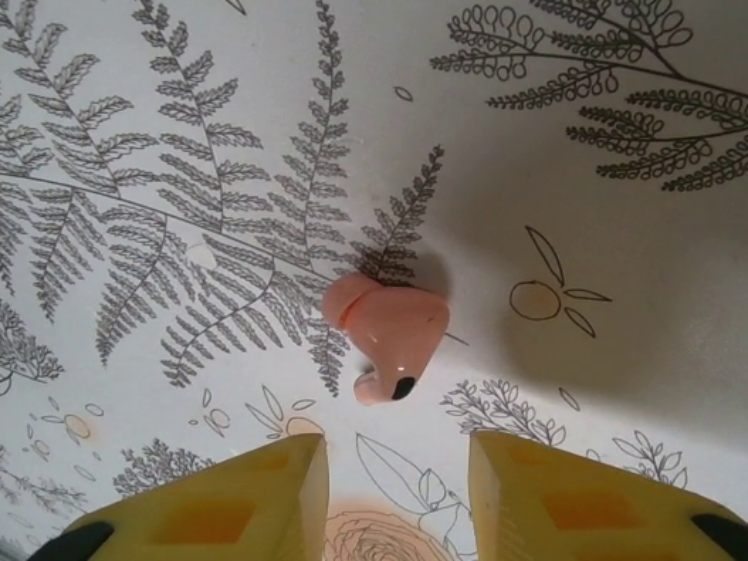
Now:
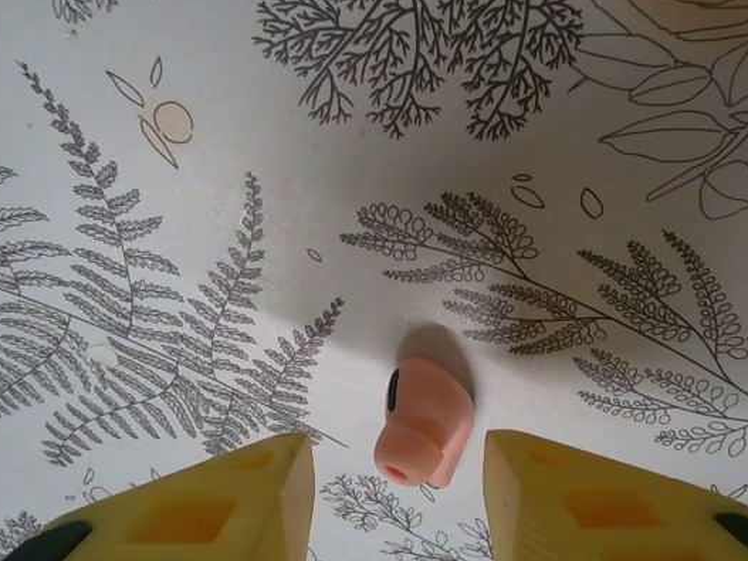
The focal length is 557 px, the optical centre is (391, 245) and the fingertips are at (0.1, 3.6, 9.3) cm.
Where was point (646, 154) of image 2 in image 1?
out of view
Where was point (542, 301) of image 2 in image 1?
[705, 107]
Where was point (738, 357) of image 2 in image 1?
out of view
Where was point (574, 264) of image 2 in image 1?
out of view
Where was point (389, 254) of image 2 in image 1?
[492, 75]
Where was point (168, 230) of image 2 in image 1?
[245, 94]
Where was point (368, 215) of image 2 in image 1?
[461, 25]
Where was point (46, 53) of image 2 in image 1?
out of view
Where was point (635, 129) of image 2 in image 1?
out of view
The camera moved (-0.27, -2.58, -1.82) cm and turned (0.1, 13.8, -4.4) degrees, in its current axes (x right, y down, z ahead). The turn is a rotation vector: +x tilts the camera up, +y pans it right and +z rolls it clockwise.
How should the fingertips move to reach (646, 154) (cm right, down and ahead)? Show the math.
In image 1: out of view, so can't triangulate
Depth ≈ 8.6 cm
Right of the camera = (x - centre x) · depth / focal length = (646 - 391) · 8.6 / 557 = 3.9 cm
Down from the camera = (y - centre y) · depth / focal length = (154 - 245) · 8.6 / 557 = -1.4 cm
Offset = (right, down, depth) - fingertips = (3.9, -1.4, 8.6) - (0.1, 3.6, 9.3) = (3.8, -5.0, -0.7) cm
Would the fingertips close on that exact spot? no
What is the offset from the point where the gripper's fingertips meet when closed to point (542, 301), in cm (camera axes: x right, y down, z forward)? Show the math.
In image 1: (705, 107)
Lens distortion: small
With the camera's turn undone = (705, 107) rotated by (-0.1, -13.8, 4.4) degrees = (555, 139)
Shift in y = 139 - 301 = -162 px
Pixels from centre = 139 - 245 = -106 px
Depth = (focal length · move down - pixels from centre · move ahead) / shift = (557 · (-2.58) - (-106) · (-1.82)) / (-162) = (-1437.06 - 192.92) / (-162) = -1629.98 / (-162) = 10.1 cm
Right of the camera = (x - centre x) · depth / focal length = (542 - 391) · 10.1 / 557 = 2.7 cm
Down from the camera = (y - centre y) · depth / focal length = (301 - 245) · 10.1 / 557 = 1.0 cm
Offset = (right, down, depth) - fingertips = (2.7, 1.0, 10.1) - (0.1, 3.6, 9.3) = (2.6, -2.6, 0.8) cm
Would the fingertips close on that exact spot? no
